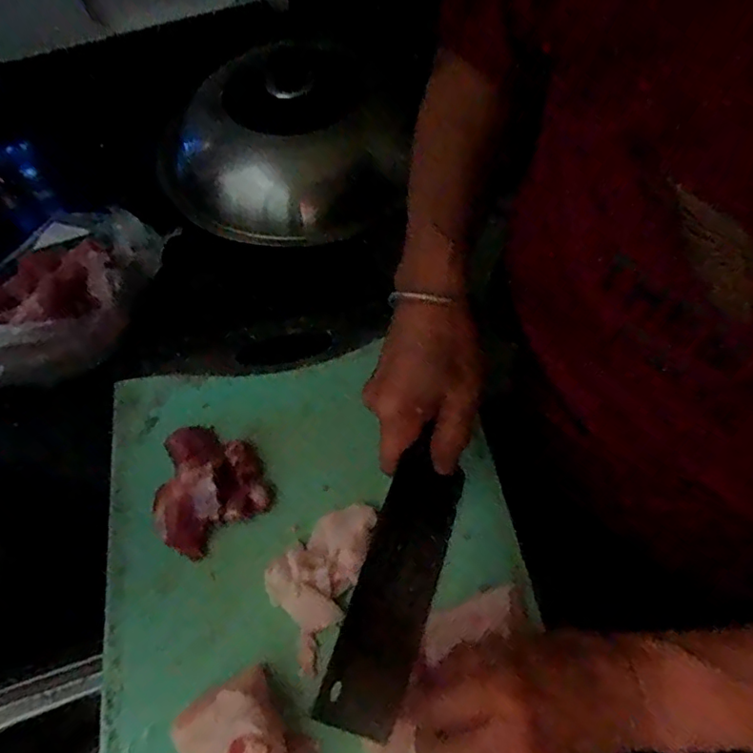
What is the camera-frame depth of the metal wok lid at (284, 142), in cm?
61.7
